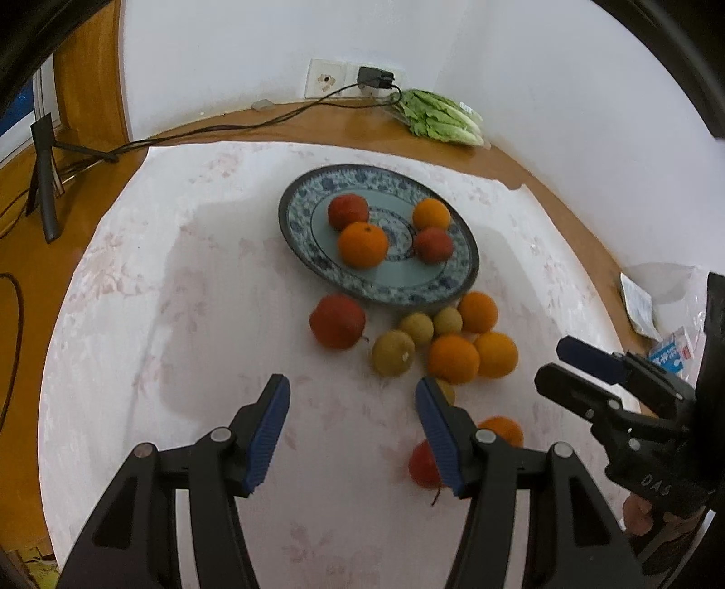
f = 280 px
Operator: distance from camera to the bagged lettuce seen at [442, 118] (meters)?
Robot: about 0.417 m
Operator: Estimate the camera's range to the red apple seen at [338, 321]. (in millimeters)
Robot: about 153 mm
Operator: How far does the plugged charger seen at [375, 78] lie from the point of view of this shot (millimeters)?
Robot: about 403 mm
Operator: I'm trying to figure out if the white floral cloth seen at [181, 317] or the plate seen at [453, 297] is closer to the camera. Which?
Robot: the white floral cloth
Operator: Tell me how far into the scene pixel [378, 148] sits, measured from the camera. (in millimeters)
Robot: about 354 mm
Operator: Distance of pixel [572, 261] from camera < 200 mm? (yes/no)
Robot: no
